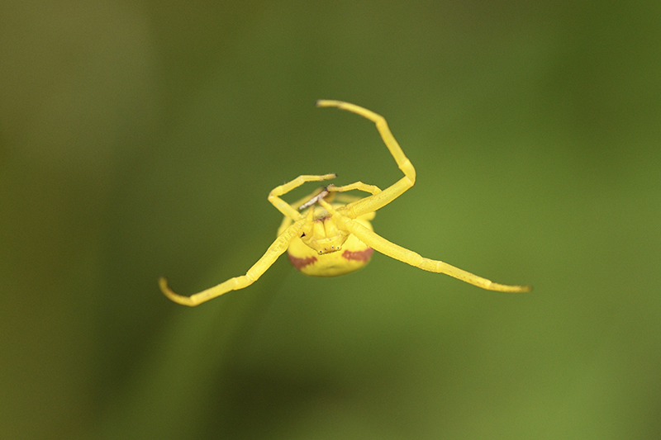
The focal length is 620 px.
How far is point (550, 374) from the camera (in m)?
0.057
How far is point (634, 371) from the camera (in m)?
0.057
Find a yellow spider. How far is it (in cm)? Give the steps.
Location: (337, 229)
Opposite edges: (159, 281), (529, 288)
Apparent size = sqrt((529 - 159)^2 + (288 - 281)^2) = 370 px
Actual size ≈ 2.4 cm
Depth = focal length * actual size / apparent size = 620 * 2.4 / 370 = 4.0 cm
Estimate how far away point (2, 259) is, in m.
0.058
